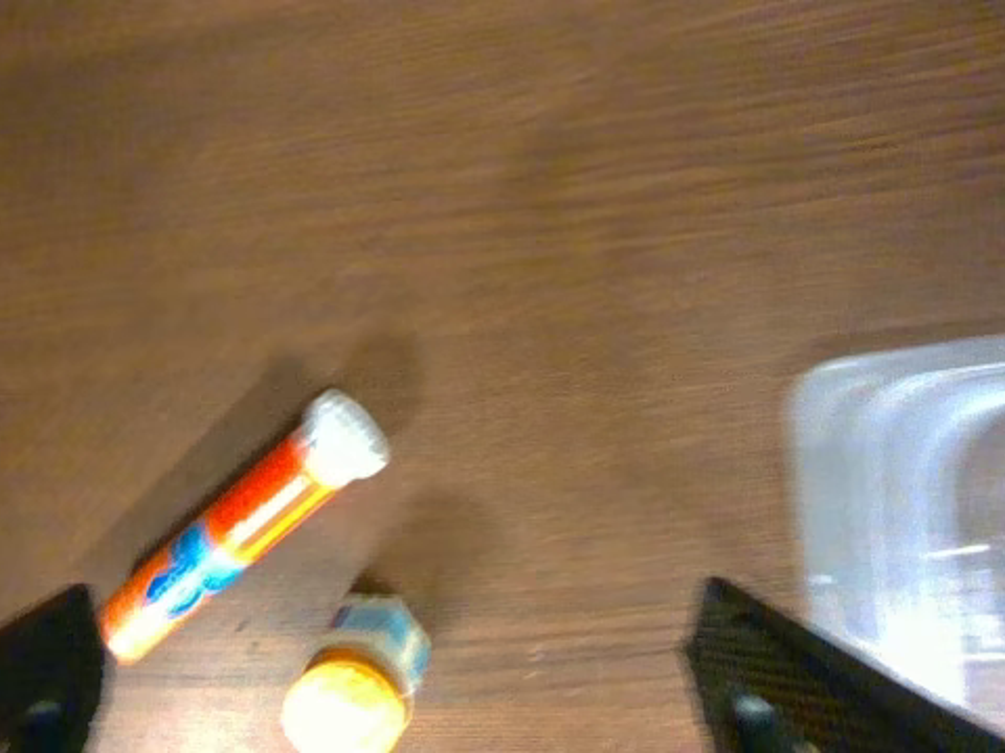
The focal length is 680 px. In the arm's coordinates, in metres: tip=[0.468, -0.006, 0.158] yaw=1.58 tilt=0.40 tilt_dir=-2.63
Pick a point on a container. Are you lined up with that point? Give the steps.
Container: at (930, 425)
Going straight down, the gripper lands at: (489, 421)
Offset right in the image ≈ 0.149 m
Offset up in the image ≈ 0.005 m
Image right, in the arm's axes = (cos(yaw), sin(yaw)) = (cos(1.58), sin(1.58)) = (-0.009, 1.000)
Image up, in the arm's axes = (-sin(yaw), cos(yaw)) = (-1.000, -0.009)
Move = offset right × image right + offset up × image up = 0.149 × (-0.009, 1.000) + 0.005 × (-1.000, -0.009) = (-0.006, 0.149) m
Target = tip + move = (0.468, -0.006) + (-0.006, 0.149) = (0.462, 0.143) m
Length of the move = √((-0.006)² + 0.149²) = 0.149 m
Lined up (within 0.02 m)? 0.149 ≥ 0.02, so no
